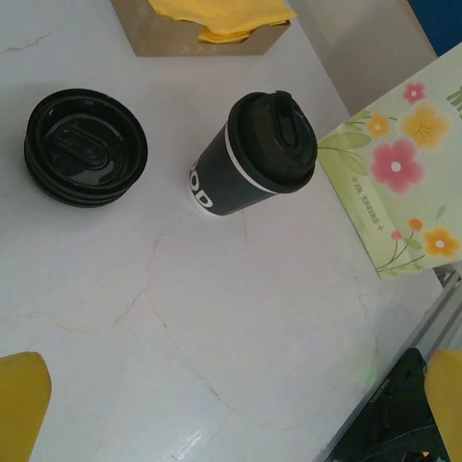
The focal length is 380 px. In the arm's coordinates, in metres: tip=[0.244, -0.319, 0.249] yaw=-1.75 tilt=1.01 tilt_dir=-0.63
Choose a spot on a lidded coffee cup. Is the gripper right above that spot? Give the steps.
Lidded coffee cup: at (254, 155)
Spot straight below the gripper: (56, 389)
Offset right in the picture ≈ 0.094 m
Offset up in the picture ≈ 0.165 m
Picture right, in the arm's axes = (cos(yaw), sin(yaw)) = (cos(-1.75), sin(-1.75)) = (-0.178, -0.984)
Picture up, in the arm's axes = (-sin(yaw), cos(yaw)) = (0.984, -0.178)
Move = offset right · picture right + offset up · picture up = 0.094 · (-0.178, -0.984) + 0.165 · (0.984, -0.178) = (0.146, -0.122) m
New position = tip + move = (0.244, -0.319) + (0.146, -0.122) = (0.390, -0.441) m
Distance to move = √(0.146² + (-0.122)²) = 0.190 m
Lined up (within 0.02 m)? 0.190 ≥ 0.02, so no
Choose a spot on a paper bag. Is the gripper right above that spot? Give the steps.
Paper bag: at (432, 163)
Spot straight below the gripper: (56, 389)
Offset right in the picture ≈ 0.327 m
Offset up in the picture ≈ 0.230 m
Picture right, in the arm's axes = (cos(yaw), sin(yaw)) = (cos(-1.75), sin(-1.75)) = (-0.178, -0.984)
Picture up, in the arm's axes = (-sin(yaw), cos(yaw)) = (0.984, -0.178)
Move = offset right · picture right + offset up · picture up = 0.327 · (-0.178, -0.984) + 0.230 · (0.984, -0.178) = (0.168, -0.363) m
New position = tip + move = (0.244, -0.319) + (0.168, -0.363) = (0.412, -0.682) m
Distance to move = √(0.168² + (-0.363)²) = 0.400 m
Lined up (within 0.02 m)? 0.400 ≥ 0.02, so no
